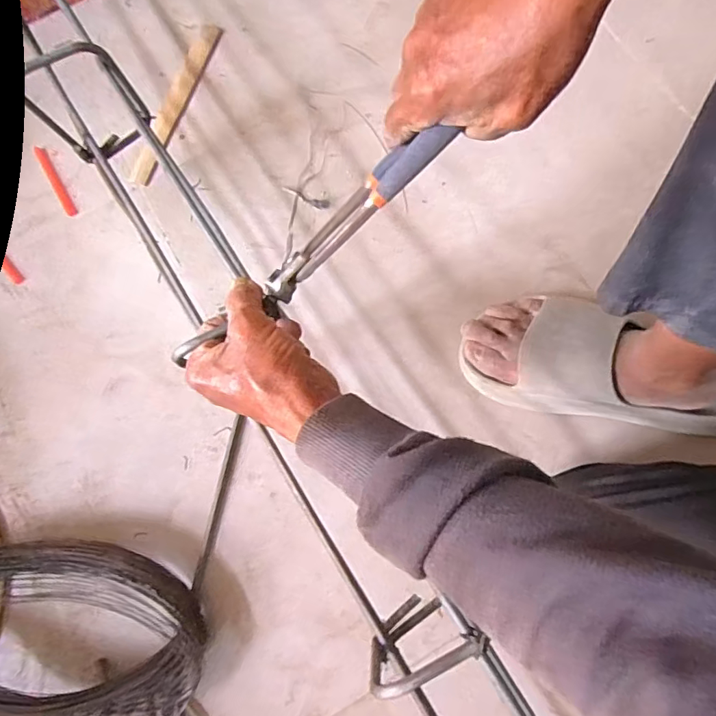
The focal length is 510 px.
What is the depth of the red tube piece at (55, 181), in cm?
61.5
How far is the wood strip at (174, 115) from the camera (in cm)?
63.7
